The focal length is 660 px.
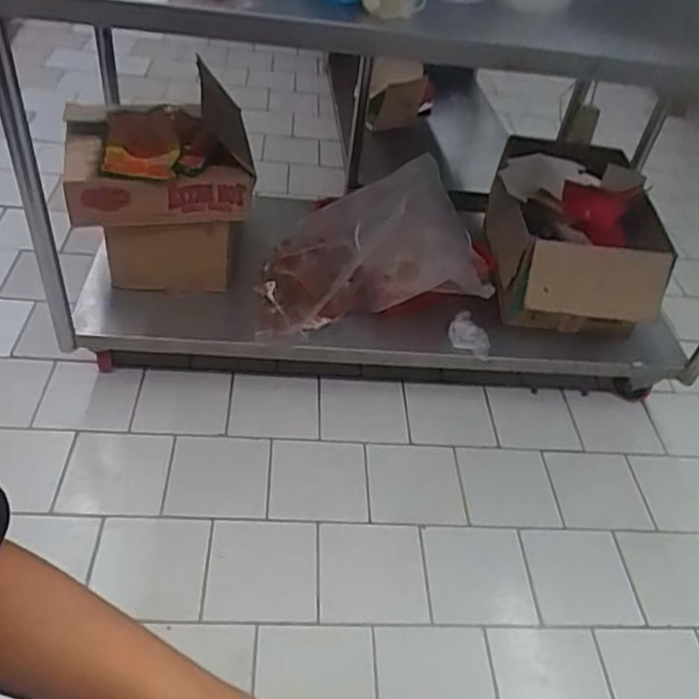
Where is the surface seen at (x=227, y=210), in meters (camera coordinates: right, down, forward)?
(-0.238, -0.270, 1.284)

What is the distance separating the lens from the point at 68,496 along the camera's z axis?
47.81 inches

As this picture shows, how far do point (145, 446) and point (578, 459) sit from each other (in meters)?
0.903

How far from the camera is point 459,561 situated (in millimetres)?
1228

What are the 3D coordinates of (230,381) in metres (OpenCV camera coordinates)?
(-0.260, 0.069, 1.444)

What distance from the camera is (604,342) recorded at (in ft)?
4.742

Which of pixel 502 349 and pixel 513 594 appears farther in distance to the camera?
pixel 502 349

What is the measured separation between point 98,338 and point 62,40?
1479mm

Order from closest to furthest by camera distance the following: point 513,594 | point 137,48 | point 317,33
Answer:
1. point 317,33
2. point 513,594
3. point 137,48

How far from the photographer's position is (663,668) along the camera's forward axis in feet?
3.617

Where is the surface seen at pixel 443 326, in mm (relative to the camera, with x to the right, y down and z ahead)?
(199, -48, 1395)

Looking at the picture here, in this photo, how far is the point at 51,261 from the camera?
1.246 meters

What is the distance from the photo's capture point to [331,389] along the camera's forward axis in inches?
57.10

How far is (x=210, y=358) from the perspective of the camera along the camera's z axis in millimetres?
1388

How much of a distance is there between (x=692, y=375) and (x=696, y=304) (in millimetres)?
436

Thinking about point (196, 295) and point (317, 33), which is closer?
point (317, 33)

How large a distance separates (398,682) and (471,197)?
124.3 centimetres

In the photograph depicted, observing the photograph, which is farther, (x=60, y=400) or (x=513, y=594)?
(x=60, y=400)

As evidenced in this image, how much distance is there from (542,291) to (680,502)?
0.508m

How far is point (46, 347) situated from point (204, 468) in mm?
462

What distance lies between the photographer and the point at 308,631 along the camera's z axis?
111.7cm

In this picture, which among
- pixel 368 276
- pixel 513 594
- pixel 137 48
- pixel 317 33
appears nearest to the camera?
pixel 317 33

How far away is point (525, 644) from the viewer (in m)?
1.125
